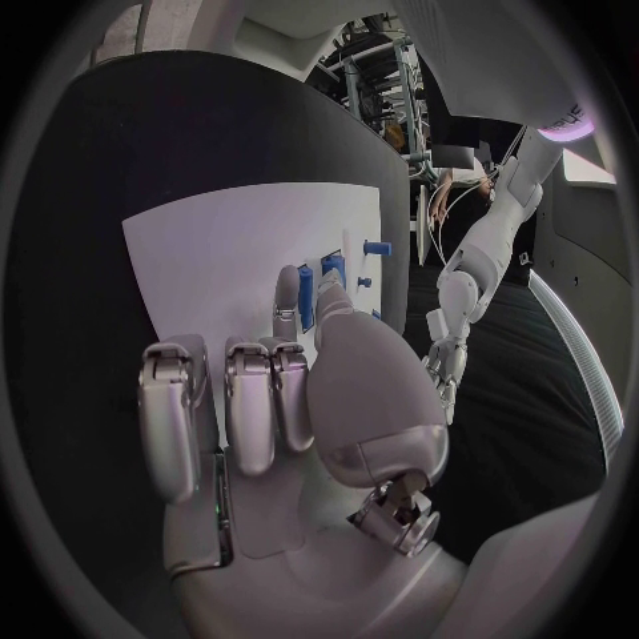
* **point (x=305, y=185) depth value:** 17 cm.
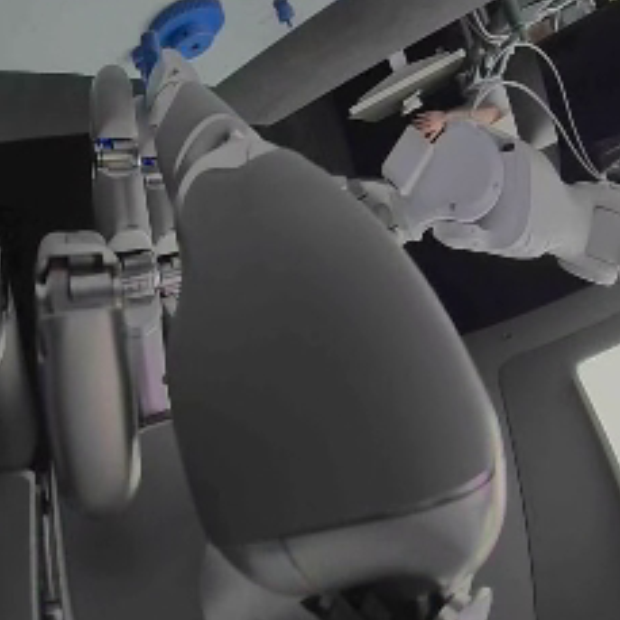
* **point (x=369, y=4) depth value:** 36 cm.
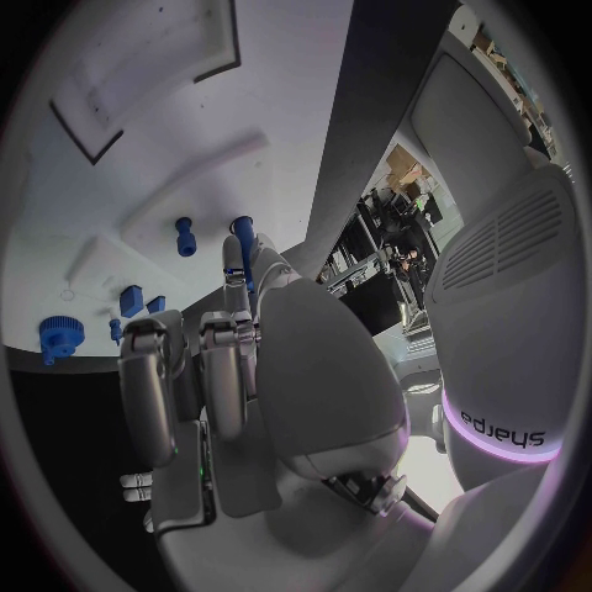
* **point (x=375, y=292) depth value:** 127 cm.
